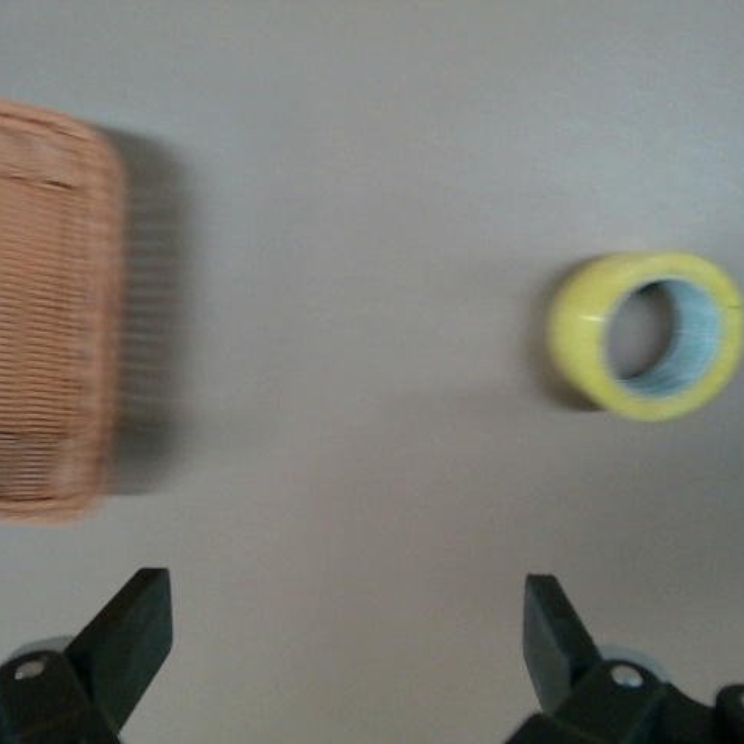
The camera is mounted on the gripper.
1. As the picture shows it, must the brown basket @ [3, 192] be moved right or left so that it lines up with the unmoving gripper?
right
2. Could the fingertips reach the tape @ [702, 355] by traveling at most 30 in in a straight line? Reply YES or NO.
YES
3. The gripper should steer clear of the brown basket @ [3, 192]. Does that mean moving down or up in the image?
down
4. If we drive the gripper forward 5 in, do the fingertips go past the point where they'd be even with the brown basket @ [3, 192]? Reply YES or NO.
NO
